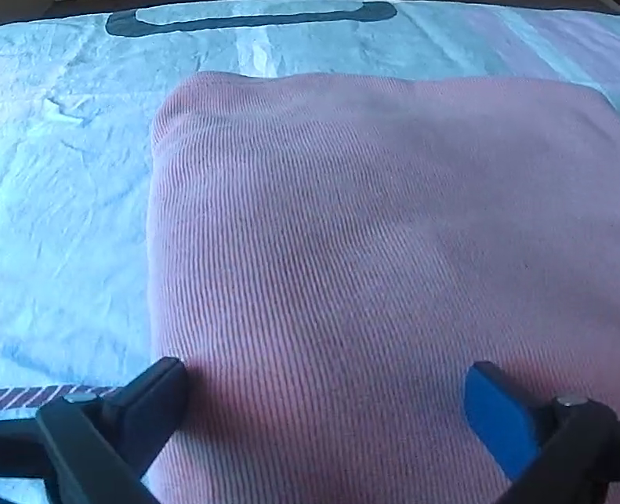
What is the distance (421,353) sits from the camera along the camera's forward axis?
15.8cm

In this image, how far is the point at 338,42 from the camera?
43.4cm

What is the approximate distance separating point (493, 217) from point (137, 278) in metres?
0.149

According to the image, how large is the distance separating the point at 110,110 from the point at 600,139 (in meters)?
0.290

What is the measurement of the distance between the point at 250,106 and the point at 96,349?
0.136 metres

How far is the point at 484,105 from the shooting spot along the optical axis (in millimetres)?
281

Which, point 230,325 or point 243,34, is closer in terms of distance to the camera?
point 230,325

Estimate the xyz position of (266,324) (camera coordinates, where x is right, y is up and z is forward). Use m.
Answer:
(-0.013, -0.021, 0.166)

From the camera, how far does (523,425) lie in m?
0.109

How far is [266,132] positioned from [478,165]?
0.302 ft

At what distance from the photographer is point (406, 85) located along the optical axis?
0.971ft

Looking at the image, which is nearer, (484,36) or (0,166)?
(0,166)

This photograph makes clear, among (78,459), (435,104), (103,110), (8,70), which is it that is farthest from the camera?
(8,70)

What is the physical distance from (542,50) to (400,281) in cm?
35.4

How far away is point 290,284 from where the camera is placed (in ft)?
0.585

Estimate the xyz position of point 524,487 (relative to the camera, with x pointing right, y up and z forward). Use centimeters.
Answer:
(2.9, -3.2, 7.2)

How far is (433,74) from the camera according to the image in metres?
0.395

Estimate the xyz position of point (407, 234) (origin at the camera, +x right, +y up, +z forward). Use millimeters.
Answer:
(32, 6, 194)

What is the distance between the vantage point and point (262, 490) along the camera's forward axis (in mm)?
130

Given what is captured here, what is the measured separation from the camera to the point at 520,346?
0.160 metres

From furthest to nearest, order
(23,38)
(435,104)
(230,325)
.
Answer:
(23,38), (435,104), (230,325)

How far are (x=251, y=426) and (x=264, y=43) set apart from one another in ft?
1.171

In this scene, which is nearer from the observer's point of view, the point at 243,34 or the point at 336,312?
the point at 336,312
